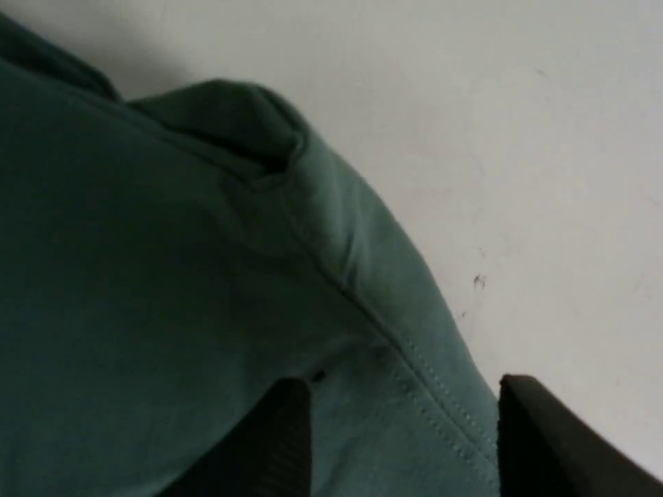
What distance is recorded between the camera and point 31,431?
159mm

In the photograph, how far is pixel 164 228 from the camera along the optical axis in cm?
16.4

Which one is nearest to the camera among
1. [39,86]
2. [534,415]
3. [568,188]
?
[534,415]

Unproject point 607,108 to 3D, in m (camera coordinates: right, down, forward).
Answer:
(0.090, -0.046, 0.199)

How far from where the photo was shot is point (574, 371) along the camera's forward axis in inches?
7.41

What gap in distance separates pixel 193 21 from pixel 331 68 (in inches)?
1.52

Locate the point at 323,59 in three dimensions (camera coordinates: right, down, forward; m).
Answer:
(-0.002, -0.054, 0.180)

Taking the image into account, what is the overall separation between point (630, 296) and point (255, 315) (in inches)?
4.71

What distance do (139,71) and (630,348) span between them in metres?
0.166

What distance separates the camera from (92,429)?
161mm

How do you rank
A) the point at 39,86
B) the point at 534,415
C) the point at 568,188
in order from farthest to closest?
the point at 568,188 > the point at 39,86 > the point at 534,415

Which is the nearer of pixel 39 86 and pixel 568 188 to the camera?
pixel 39 86

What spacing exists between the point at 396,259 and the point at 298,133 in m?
0.044

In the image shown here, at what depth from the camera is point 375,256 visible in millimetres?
173

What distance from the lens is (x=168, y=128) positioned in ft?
0.548

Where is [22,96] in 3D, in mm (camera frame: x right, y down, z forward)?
(-74, -36, 159)

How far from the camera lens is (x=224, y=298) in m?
0.167

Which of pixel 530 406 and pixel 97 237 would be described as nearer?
pixel 530 406

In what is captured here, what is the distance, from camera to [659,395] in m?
0.196

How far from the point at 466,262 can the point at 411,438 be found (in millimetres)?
53

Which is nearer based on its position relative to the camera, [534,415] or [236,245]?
[534,415]

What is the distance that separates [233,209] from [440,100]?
0.070 meters

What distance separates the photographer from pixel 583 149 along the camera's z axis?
0.195 m
